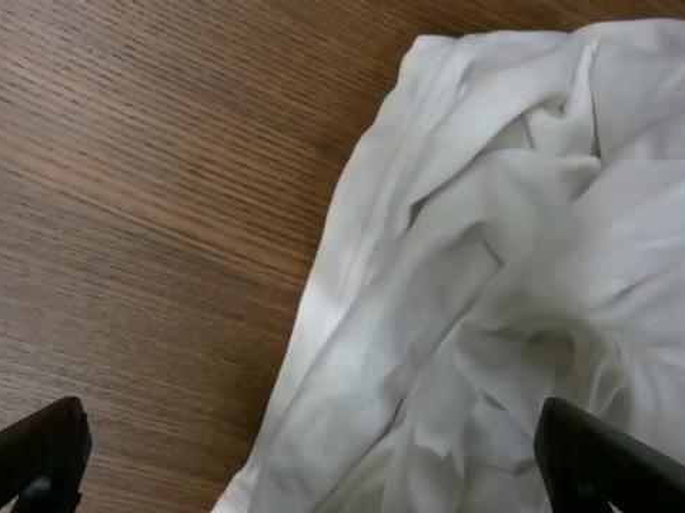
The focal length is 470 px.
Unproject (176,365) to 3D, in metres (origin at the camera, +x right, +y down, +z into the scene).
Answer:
(-0.061, 0.040, 0.165)

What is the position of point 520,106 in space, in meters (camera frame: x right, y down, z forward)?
(0.058, -0.049, 0.154)

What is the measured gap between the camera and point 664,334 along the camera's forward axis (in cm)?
17.4

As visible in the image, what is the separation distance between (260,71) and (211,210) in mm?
49

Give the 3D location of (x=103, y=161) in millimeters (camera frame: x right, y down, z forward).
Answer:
(-79, -31, 148)

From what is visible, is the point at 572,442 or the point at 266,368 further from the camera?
the point at 266,368

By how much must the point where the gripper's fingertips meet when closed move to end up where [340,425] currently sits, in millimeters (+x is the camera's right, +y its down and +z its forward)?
(5, 28, 74)

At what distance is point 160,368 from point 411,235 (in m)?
0.10

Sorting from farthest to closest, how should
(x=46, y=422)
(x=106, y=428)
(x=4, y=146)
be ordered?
(x=106, y=428) > (x=4, y=146) > (x=46, y=422)

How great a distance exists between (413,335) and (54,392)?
13.0 centimetres

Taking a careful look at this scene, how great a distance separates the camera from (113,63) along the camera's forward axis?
0.14 m

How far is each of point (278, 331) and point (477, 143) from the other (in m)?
0.10

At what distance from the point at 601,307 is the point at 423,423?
0.249 feet

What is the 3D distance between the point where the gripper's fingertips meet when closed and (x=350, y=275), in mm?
73

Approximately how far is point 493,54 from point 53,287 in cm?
16.7

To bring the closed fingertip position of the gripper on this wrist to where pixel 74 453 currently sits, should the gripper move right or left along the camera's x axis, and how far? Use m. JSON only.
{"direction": "left", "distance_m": 0.046}

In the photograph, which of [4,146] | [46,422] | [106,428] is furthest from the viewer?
[106,428]

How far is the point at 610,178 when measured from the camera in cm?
16.0

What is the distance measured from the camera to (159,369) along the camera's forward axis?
16.4cm

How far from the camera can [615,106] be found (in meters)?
0.16

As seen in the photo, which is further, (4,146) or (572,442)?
(4,146)

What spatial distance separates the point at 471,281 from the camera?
16.9 cm

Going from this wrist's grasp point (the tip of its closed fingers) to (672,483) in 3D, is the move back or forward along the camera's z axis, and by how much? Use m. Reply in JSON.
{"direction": "back", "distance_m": 0.031}

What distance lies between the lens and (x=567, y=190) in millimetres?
163

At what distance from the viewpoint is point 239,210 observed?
15.9 centimetres

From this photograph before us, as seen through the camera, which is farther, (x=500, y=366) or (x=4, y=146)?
(x=500, y=366)

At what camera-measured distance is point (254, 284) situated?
6.47 inches
